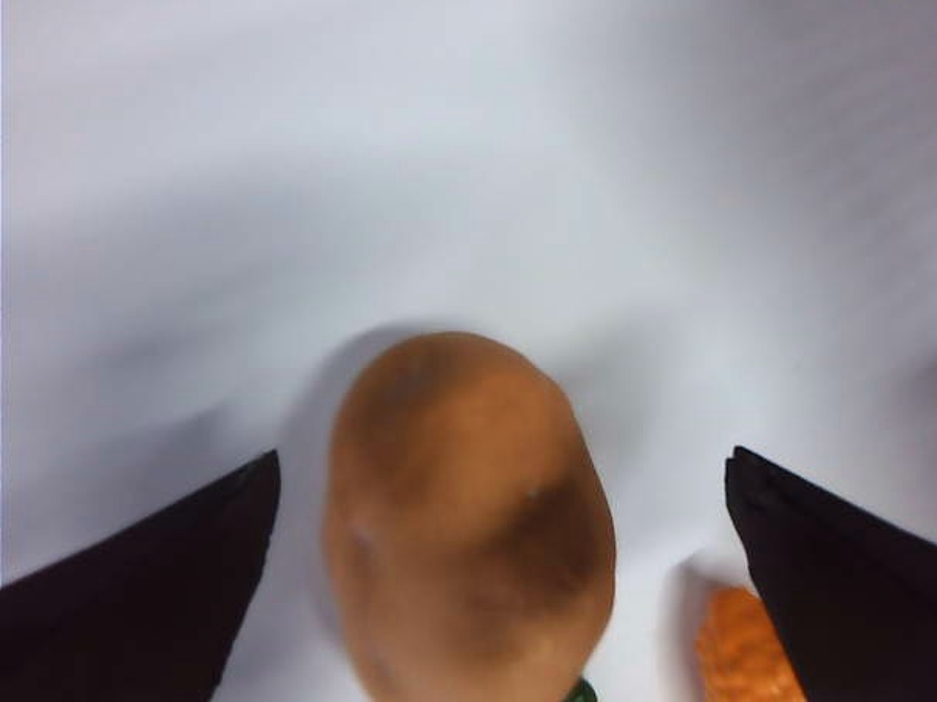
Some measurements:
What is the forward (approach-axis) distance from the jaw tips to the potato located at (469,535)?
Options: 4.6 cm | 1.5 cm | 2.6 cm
1.5 cm
